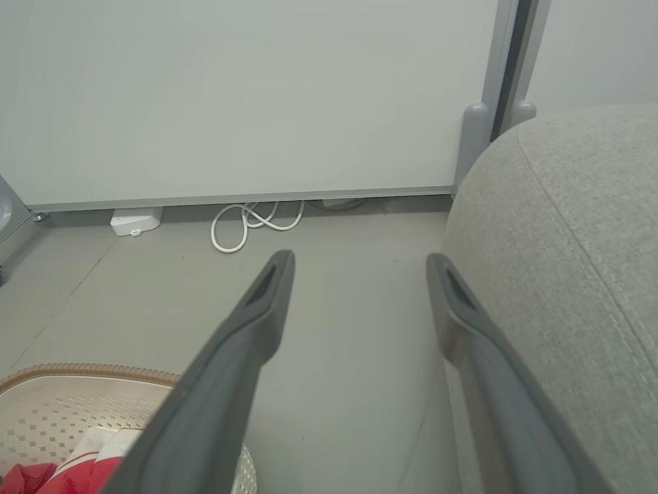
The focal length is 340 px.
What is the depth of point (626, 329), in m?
0.14
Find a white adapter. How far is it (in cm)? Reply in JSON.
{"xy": [134, 220], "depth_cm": 72.8}
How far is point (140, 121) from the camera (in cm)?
58.0
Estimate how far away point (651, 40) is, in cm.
48.4
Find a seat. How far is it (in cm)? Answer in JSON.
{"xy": [648, 240], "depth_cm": 15.7}
